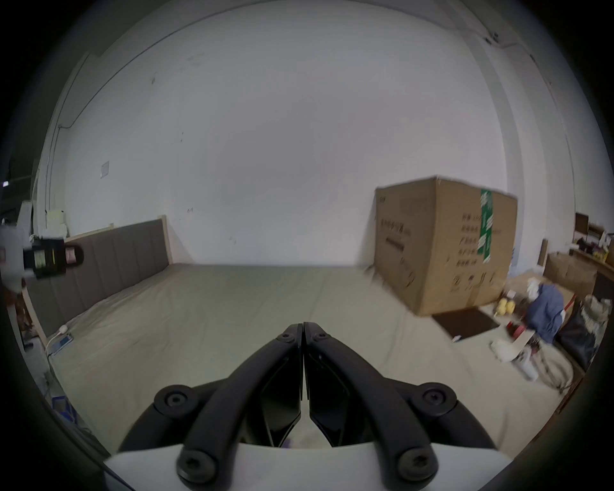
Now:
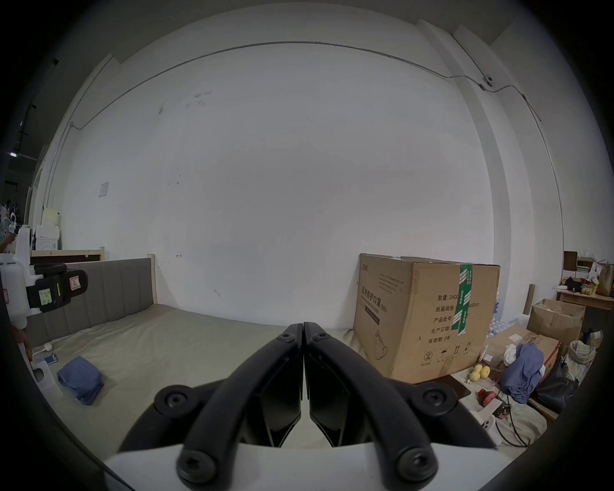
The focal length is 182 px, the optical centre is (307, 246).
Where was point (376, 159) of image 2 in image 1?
[385, 96]
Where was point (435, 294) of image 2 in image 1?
[460, 213]
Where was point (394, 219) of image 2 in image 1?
[407, 153]
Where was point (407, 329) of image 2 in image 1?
[435, 247]
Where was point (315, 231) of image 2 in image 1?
[328, 166]
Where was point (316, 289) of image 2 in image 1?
[334, 225]
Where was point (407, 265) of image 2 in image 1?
[429, 181]
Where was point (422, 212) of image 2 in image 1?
[435, 149]
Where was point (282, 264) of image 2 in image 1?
[297, 202]
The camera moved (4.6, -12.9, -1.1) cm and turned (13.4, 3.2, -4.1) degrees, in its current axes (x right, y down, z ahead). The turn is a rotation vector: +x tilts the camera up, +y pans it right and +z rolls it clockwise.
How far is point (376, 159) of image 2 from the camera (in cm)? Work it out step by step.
In image 1: (385, 96)
Lens distortion: too large to triangulate
Depth by eye ≈ 110.9 cm
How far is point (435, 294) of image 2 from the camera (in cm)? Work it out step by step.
In image 1: (460, 213)
Lens distortion: too large to triangulate
Depth by eye ≈ 50.5 cm
